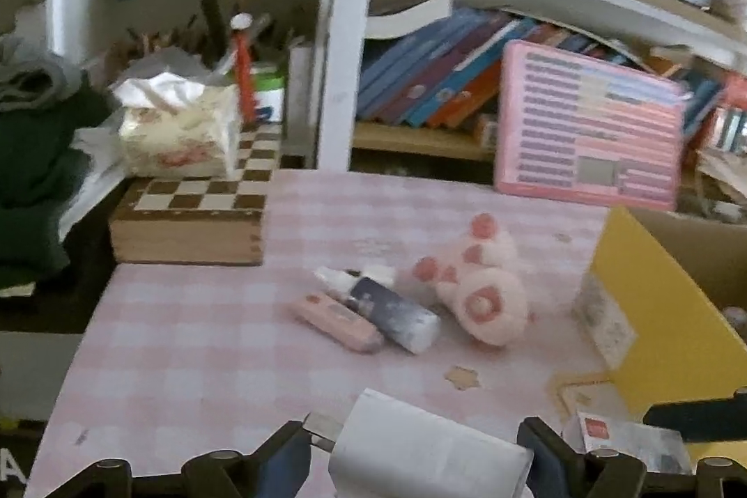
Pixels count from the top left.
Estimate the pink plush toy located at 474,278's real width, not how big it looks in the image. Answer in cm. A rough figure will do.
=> 9 cm
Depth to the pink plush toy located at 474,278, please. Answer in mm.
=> 403 mm
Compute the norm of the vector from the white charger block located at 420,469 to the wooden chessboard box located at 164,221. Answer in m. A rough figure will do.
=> 0.39 m
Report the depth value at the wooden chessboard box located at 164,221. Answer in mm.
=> 421 mm
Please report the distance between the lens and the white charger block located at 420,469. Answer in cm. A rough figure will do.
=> 12 cm
